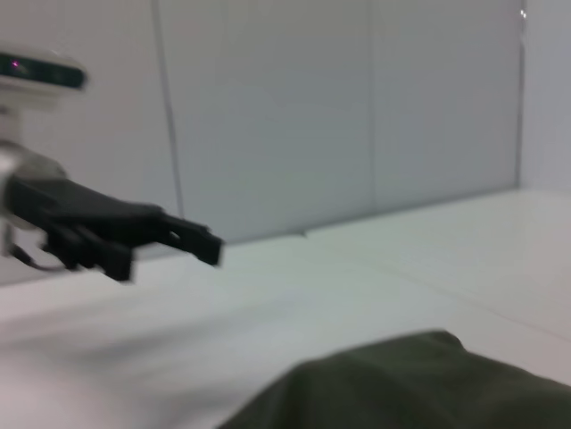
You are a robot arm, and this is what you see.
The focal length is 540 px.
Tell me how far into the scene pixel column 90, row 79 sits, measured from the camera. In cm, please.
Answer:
75.9 cm
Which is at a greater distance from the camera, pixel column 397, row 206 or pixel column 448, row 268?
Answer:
pixel column 397, row 206
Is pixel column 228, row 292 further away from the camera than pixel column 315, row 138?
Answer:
no
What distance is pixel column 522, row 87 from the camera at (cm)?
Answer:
114.0 cm
